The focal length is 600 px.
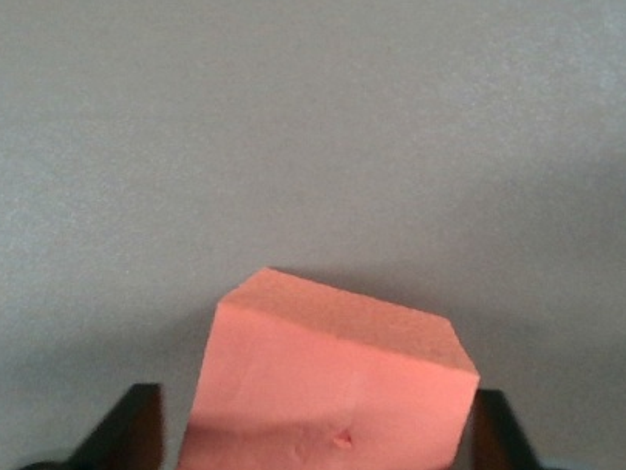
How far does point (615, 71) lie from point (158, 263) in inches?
5.95

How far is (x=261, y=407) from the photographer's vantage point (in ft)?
0.420

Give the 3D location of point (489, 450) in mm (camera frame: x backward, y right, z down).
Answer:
(-133, 39, 48)

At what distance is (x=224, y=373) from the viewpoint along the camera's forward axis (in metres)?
0.129

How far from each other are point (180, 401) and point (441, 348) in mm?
91

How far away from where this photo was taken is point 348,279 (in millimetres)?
183

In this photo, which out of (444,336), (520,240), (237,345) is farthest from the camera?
(520,240)

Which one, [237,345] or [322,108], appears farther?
[322,108]

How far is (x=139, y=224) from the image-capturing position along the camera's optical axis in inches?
7.46

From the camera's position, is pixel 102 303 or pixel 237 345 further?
pixel 102 303

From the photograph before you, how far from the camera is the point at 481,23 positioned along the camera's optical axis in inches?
6.89

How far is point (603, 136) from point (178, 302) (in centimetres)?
13.9

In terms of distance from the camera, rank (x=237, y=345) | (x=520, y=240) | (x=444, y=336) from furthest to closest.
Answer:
(x=520, y=240) → (x=444, y=336) → (x=237, y=345)

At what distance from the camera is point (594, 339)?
0.577 feet

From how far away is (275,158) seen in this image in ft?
0.603

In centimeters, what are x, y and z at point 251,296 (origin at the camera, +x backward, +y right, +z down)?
(-14.3, -1.4, 1.4)

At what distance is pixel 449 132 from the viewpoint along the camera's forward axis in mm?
178

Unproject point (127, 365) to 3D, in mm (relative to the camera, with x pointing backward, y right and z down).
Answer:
(-192, -57, 40)

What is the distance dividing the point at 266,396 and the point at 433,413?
1.38 inches

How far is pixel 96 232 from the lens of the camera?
7.53 inches

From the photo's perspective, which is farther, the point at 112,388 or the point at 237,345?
the point at 112,388

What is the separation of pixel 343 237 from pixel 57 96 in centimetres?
10.0

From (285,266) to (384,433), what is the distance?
7.1 cm
